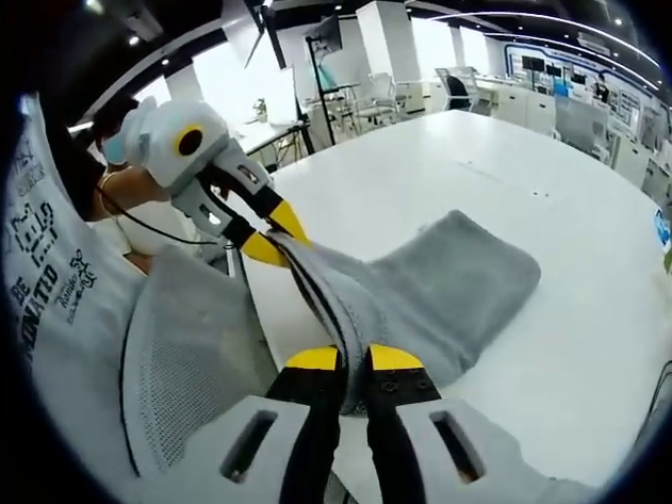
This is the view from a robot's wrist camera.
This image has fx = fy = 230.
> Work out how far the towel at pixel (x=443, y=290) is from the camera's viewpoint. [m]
0.258 m
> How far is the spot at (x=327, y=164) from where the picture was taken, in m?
0.677 m
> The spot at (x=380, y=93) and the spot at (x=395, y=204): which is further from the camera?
the spot at (x=380, y=93)
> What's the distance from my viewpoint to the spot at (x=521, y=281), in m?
0.221 m
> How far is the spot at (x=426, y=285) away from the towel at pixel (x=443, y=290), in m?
0.024 m
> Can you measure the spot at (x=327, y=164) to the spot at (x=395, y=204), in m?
0.335 m
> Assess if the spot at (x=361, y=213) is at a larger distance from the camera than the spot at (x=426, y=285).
yes
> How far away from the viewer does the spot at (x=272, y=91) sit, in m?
0.803 m
